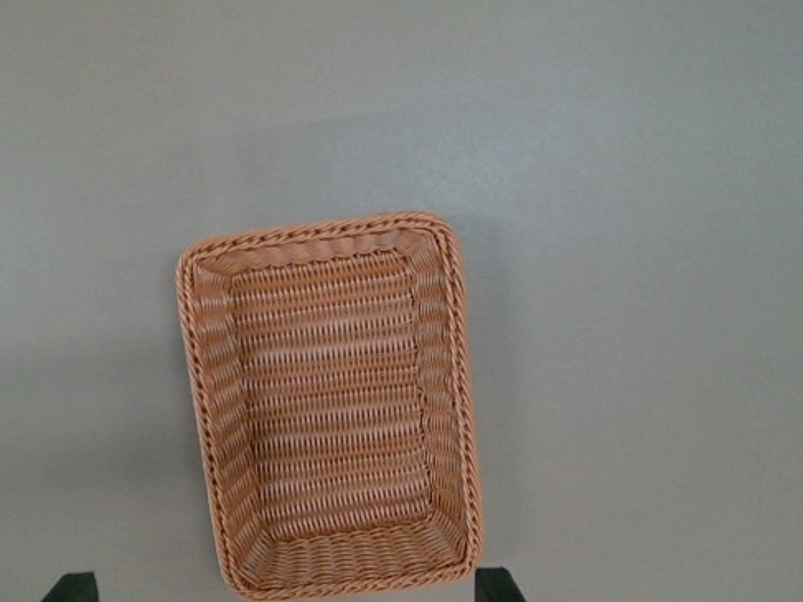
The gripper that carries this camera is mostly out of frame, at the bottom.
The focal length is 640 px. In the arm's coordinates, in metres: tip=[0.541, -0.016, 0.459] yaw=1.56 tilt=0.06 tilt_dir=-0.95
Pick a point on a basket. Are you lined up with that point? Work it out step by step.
Basket: pixel (324, 329)
Going straight down, the gripper lands at: (337, 340)
Offset right in the image ≈ -0.012 m
Offset up in the image ≈ 0.011 m
Image right, in the arm's axes = (cos(yaw), sin(yaw)) = (cos(1.56), sin(1.56)) = (0.011, 1.000)
Image up, in the arm's axes = (-sin(yaw), cos(yaw)) = (-1.000, 0.011)
Move = offset right × image right + offset up × image up = -0.012 × (0.011, 1.000) + 0.011 × (-1.000, 0.011) = (-0.011, -0.012) m
New position = tip + move = (0.541, -0.016) + (-0.011, -0.012) = (0.530, -0.028) m
Distance to move = √((-0.011)² + (-0.012)²) = 0.016 m
Lined up (within 0.02 m)? 0.016 < 0.02, so yes
